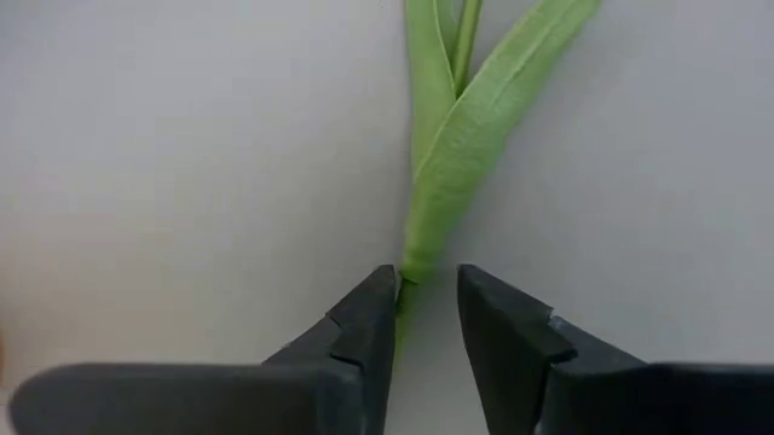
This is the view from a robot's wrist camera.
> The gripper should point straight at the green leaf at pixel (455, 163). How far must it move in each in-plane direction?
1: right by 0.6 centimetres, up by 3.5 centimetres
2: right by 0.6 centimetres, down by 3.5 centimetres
1: right by 0.6 centimetres, up by 3.5 centimetres
